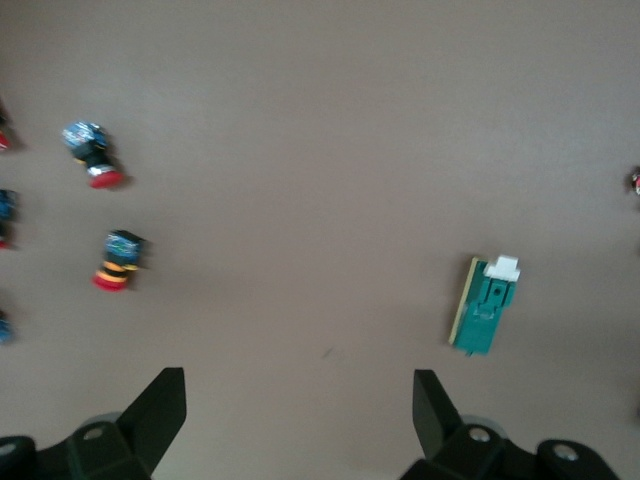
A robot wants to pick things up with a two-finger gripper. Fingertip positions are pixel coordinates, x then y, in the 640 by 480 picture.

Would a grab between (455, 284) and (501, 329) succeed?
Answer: Yes

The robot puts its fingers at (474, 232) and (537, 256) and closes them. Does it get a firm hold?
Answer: No

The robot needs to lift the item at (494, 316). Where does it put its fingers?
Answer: [[452, 290], [507, 312]]

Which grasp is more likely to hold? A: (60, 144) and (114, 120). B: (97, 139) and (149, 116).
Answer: A

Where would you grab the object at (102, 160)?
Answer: [[80, 165], [116, 147]]

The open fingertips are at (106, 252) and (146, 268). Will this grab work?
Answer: Yes

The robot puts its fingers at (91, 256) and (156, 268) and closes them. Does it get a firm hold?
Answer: Yes

